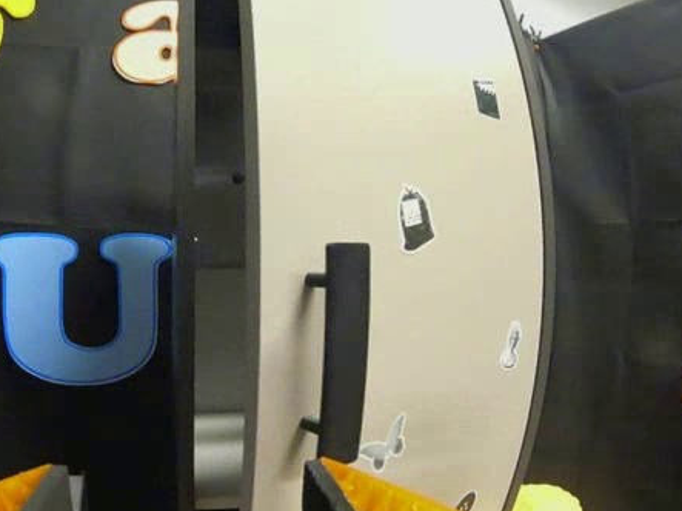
**Question:** Distance, pixel <140, 31> to pixel <45, 80>? Use centimetres. Digits only.
**Answer:** 22.7

**Question:** Distance, pixel <522, 140> to pixel <150, 243>? Use centimetres. Digits only.
**Answer:** 62.5

**Question:** Distance, pixel <607, 219> to pixel <551, 150>? Use centimetres. Digits only.
**Answer:** 27.4

**Question:** What distance is pixel <140, 31> from the camera at? Use centimetres. Digits only.
**Answer:** 82.4

**Question:** Find the distance between pixel <551, 150> and the camera. Use centimetres. Digits only.
**Answer:** 133.8

**Question:** What's the camera depth reading for pixel <570, 411>? Use centimetres. Digits only.
**Answer:** 130.1

**Question:** From where this photo was taken, how far away is pixel <45, 80>? Use centimetres. Digits only.
**Answer:** 73.0

